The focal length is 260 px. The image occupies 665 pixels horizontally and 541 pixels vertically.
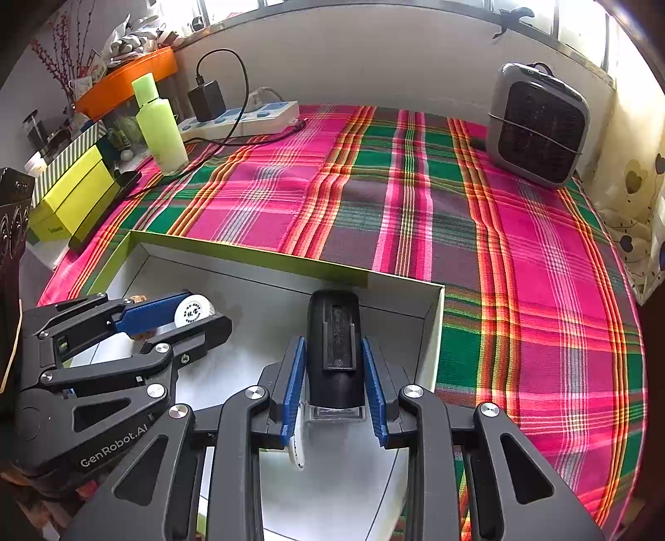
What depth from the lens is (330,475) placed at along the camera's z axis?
9.9 cm

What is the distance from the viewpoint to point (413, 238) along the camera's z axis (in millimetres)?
177

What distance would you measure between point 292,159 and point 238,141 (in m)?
0.117

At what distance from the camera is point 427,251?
0.169 meters

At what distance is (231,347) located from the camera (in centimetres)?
14.2

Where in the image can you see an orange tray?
[125, 80]

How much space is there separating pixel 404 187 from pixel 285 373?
0.185 meters

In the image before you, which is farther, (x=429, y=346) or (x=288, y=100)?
(x=288, y=100)

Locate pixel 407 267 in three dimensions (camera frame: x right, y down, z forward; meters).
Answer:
(0.051, -0.008, 0.163)

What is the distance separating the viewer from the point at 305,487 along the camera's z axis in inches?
3.76

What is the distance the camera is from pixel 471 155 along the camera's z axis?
0.244 metres

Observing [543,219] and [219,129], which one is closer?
[543,219]

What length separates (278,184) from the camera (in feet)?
0.741

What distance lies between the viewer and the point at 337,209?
200 mm

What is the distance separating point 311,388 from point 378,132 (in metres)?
0.299

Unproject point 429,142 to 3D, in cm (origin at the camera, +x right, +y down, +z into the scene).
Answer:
(12.0, -16.5, 26.1)

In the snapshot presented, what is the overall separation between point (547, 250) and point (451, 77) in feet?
1.184

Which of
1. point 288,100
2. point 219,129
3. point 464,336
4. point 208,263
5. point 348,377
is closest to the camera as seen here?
point 348,377
